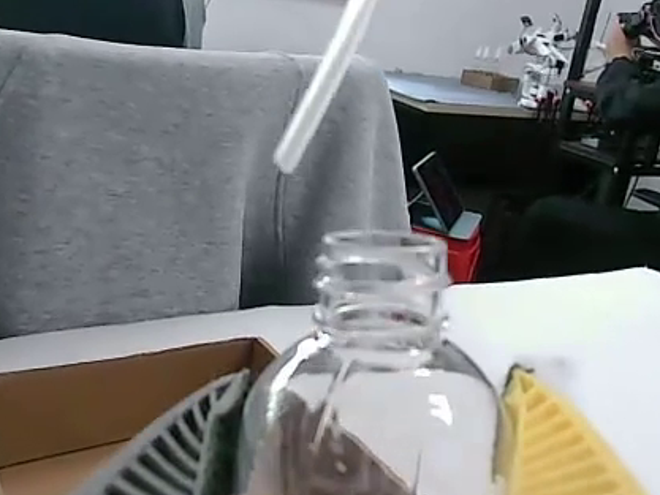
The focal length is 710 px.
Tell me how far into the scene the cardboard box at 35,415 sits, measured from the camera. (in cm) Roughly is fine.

39 cm, roughly.

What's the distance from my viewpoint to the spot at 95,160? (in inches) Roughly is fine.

It's roughly 19 in from the lens.

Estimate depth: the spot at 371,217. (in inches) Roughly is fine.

Roughly 25 in from the viewpoint.

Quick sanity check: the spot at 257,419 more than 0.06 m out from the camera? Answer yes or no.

Yes

